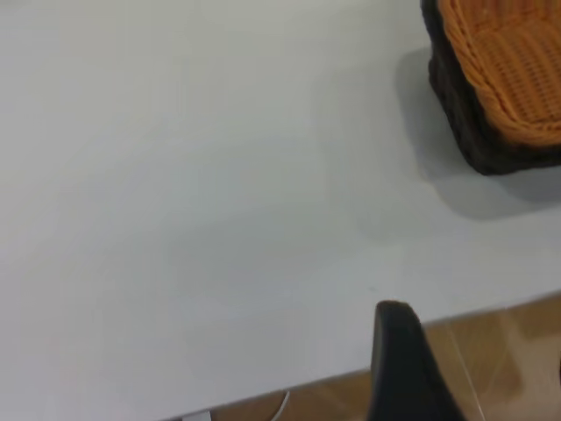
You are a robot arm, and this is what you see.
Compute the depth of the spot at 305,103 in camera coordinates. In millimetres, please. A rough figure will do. 560 millimetres
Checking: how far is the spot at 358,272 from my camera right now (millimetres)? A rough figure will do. 482 millimetres
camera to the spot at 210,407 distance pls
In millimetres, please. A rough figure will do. 439 millimetres
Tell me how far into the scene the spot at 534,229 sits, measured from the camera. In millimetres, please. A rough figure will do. 495 millimetres
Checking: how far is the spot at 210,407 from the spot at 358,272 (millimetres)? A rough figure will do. 169 millimetres
